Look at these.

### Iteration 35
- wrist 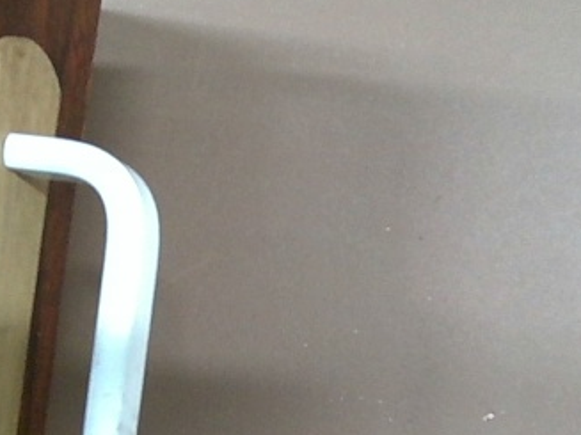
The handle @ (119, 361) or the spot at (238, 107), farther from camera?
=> the spot at (238, 107)

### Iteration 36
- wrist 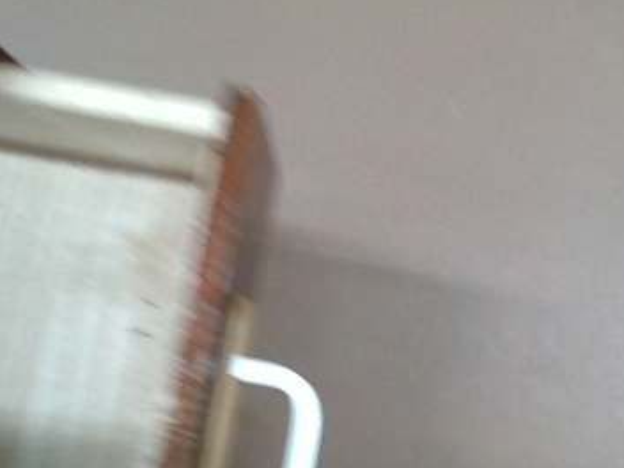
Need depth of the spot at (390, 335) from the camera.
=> 15.1 inches
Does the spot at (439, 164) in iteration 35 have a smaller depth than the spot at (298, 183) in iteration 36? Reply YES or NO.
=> YES

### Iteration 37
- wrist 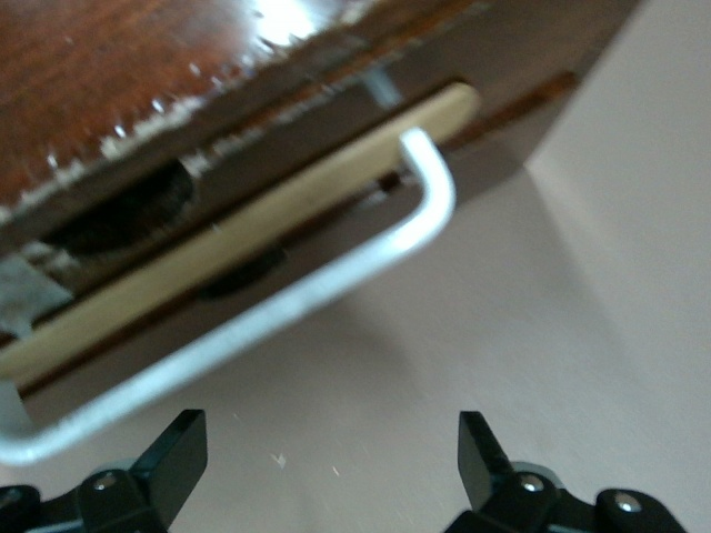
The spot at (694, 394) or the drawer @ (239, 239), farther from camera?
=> the spot at (694, 394)
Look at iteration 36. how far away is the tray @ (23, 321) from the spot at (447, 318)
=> 8.5 inches
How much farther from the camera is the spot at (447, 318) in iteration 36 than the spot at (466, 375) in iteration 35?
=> 4.4 inches
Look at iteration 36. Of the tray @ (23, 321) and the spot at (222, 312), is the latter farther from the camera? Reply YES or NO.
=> NO
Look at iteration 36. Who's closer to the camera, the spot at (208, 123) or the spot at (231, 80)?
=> the spot at (208, 123)
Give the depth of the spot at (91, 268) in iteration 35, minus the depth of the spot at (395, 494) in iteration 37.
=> 1.7 inches
